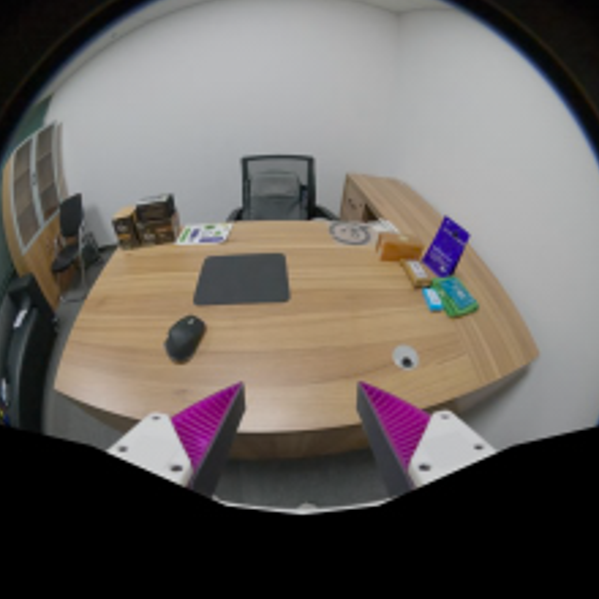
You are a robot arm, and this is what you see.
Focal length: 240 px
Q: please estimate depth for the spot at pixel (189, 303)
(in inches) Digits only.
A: 22.7
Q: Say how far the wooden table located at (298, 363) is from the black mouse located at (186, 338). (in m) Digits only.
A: 0.244
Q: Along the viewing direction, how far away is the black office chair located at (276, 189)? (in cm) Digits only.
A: 117.5
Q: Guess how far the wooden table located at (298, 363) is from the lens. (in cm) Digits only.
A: 48.7
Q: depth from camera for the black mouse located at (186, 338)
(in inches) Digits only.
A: 18.2
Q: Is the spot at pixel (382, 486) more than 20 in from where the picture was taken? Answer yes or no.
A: yes
